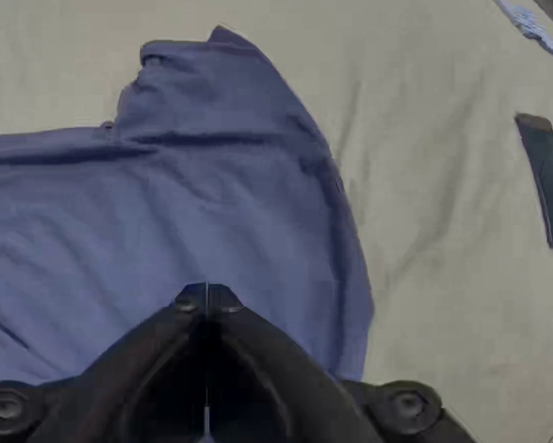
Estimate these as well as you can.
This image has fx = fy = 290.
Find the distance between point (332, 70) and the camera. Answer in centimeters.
29.9 cm.
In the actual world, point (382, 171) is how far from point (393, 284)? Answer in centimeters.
About 9.9 cm, straight-line.
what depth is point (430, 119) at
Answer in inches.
Roughly 11.0 in.
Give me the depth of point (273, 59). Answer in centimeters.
30.3 cm or so.
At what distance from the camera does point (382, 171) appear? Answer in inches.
Its depth is about 10.1 in.
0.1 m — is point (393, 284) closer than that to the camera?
no
